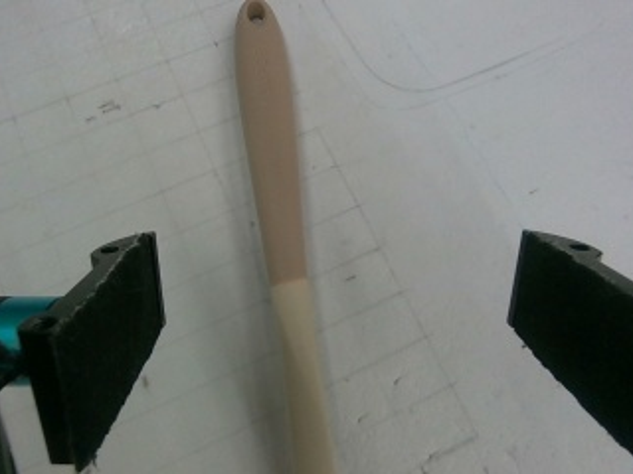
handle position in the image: 283,228
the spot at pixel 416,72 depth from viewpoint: 192 mm
